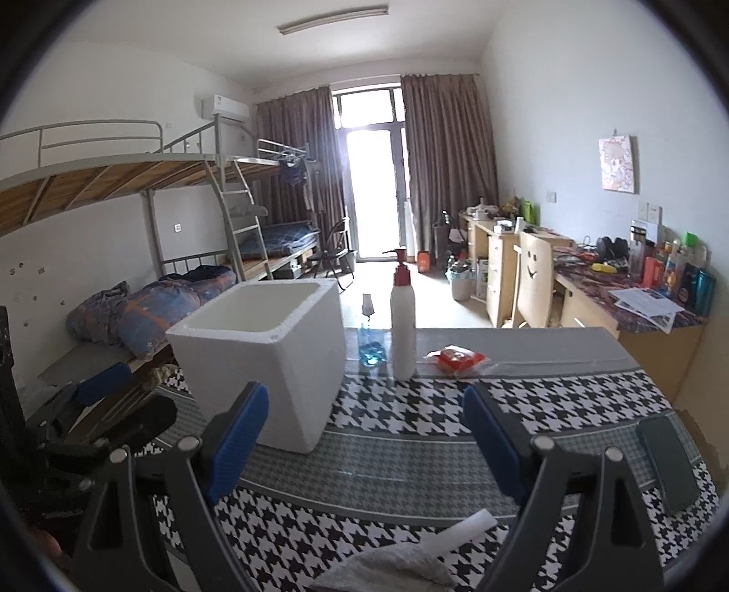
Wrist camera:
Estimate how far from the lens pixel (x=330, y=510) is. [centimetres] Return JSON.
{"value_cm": 22.7}
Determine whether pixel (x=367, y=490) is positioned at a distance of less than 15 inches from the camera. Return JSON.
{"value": true}
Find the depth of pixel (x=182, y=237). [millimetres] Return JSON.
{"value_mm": 2428}
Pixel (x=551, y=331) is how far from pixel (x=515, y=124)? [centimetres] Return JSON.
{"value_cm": 278.4}
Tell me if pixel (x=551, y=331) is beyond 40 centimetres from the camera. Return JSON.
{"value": true}
